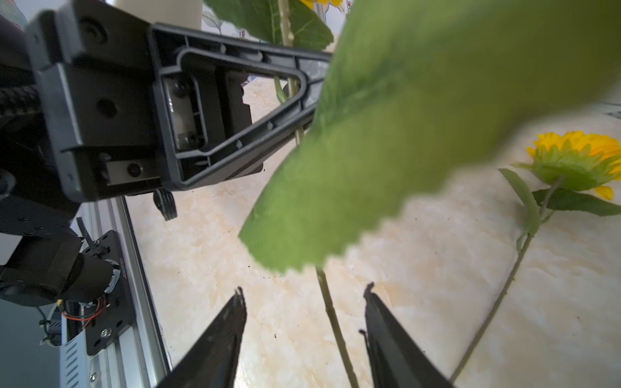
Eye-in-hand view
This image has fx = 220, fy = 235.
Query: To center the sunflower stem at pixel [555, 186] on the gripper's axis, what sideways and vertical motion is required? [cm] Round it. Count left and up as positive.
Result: (-32, -4)
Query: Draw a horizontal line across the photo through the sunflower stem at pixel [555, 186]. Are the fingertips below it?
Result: yes
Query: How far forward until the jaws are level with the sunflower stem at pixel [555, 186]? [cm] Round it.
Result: 19
